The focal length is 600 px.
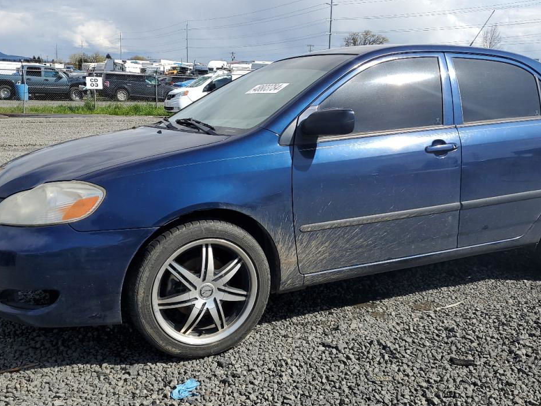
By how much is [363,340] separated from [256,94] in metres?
1.69

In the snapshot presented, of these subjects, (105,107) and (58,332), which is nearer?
(58,332)

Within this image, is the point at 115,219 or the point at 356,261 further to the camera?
the point at 356,261

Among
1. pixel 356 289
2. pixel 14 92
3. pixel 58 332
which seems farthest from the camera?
pixel 14 92

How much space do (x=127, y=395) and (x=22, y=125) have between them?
51.6 feet

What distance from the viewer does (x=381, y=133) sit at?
3571mm

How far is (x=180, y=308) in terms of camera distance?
318cm

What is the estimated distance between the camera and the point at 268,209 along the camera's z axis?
322cm

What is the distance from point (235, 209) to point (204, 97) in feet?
5.46

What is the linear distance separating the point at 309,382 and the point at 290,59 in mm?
2376

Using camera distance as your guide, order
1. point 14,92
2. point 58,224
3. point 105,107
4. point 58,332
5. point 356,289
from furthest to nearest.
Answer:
point 14,92, point 105,107, point 356,289, point 58,332, point 58,224

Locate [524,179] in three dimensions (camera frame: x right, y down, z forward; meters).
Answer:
(1.73, -0.16, 4.00)

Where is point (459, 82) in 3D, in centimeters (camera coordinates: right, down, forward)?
(125, -80, 391)

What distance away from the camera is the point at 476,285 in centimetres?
427

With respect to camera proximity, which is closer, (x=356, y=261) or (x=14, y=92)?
(x=356, y=261)

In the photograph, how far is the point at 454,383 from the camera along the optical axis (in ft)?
9.40

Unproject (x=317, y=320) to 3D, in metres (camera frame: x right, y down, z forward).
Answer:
(0.29, 0.72, 3.65)

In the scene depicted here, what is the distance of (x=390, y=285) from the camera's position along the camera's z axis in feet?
13.9

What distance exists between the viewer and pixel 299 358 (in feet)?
10.4

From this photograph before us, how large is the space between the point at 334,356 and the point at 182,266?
3.08ft

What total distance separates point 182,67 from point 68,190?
46.6m

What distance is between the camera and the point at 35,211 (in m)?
2.97

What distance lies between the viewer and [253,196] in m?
3.17
